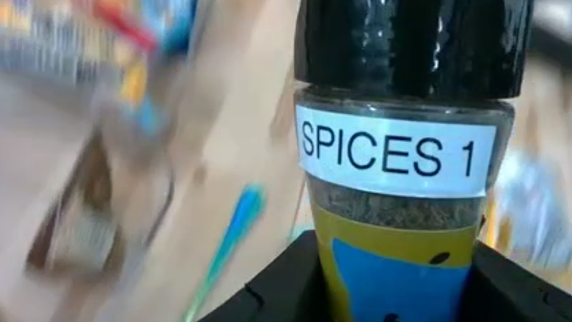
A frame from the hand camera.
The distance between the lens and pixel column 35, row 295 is 29 centimetres.
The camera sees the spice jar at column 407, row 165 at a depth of 7 centimetres.
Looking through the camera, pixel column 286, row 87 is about 42 centimetres away.
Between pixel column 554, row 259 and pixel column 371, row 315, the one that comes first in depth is pixel column 371, row 315.
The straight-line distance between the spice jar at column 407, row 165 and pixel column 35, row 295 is 29 centimetres.
